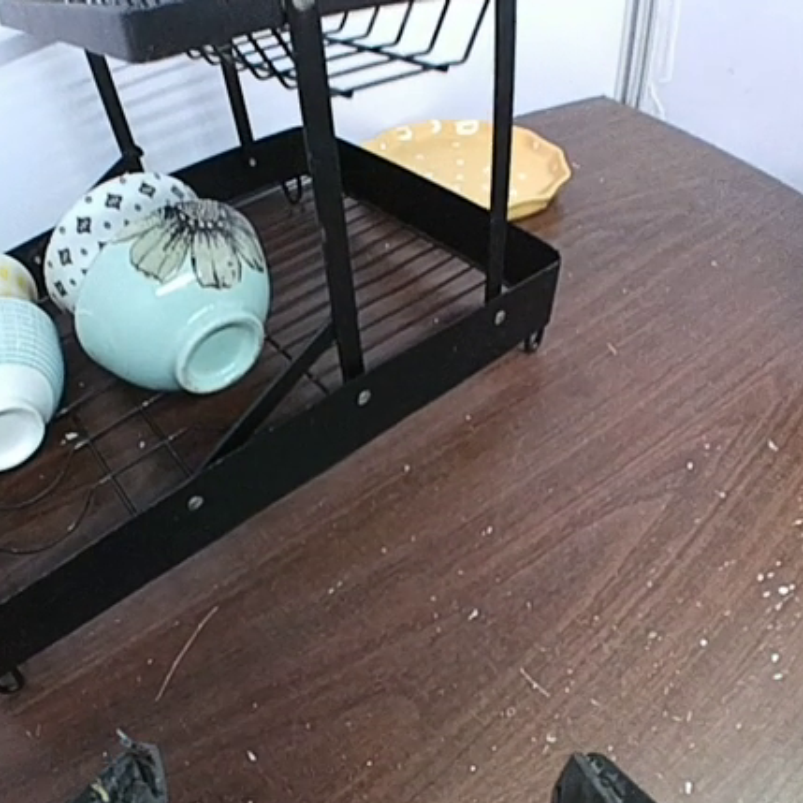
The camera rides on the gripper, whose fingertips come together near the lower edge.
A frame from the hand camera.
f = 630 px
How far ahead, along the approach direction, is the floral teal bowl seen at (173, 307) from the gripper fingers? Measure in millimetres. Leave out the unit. 237
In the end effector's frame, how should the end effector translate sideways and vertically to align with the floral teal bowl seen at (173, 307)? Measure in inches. left by 3.7, up by 1.3
